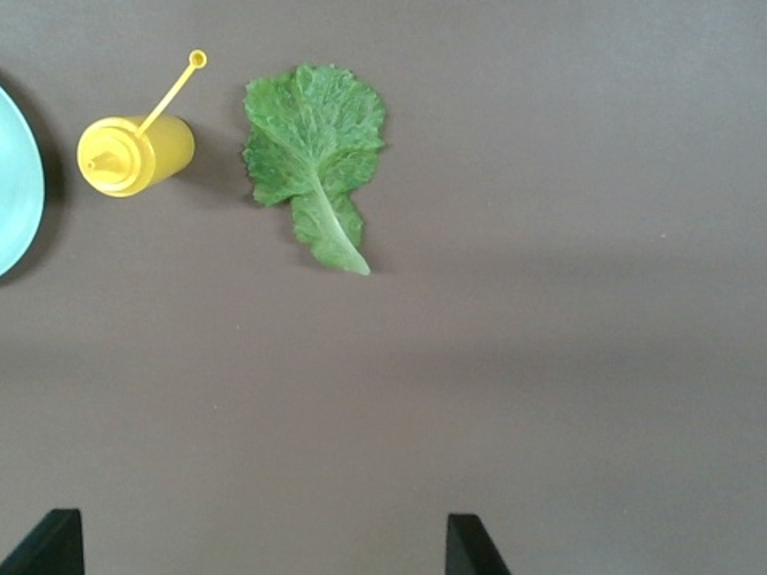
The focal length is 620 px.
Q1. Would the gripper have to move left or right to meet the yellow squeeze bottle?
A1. Left

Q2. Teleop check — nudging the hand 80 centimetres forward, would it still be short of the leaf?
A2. No

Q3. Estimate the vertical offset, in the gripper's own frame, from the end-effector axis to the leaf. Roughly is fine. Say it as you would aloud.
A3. Sixteen centimetres up

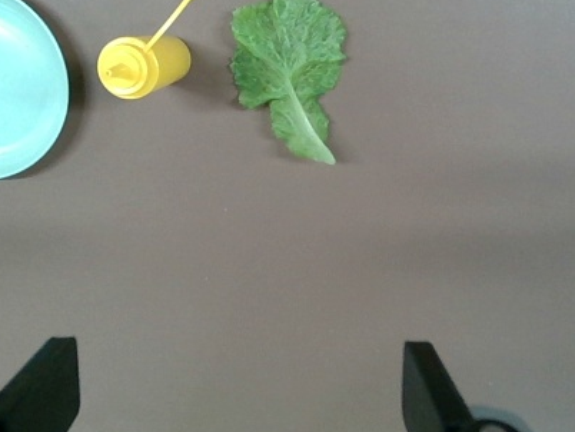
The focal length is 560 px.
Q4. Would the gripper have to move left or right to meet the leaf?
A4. Right

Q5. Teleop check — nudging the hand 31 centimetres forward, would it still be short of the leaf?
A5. Yes

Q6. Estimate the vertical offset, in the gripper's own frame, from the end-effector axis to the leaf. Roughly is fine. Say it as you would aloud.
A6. Ten centimetres up

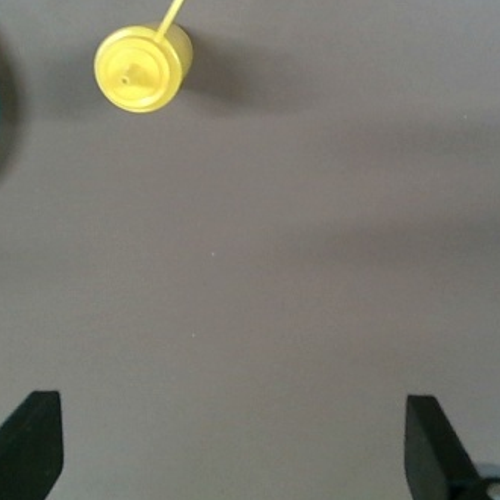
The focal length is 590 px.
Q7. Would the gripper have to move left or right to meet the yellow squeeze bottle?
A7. Left

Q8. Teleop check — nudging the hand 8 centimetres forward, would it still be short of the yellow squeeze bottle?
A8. Yes

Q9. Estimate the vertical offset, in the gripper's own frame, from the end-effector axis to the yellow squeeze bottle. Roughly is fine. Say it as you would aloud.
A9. Eleven centimetres up

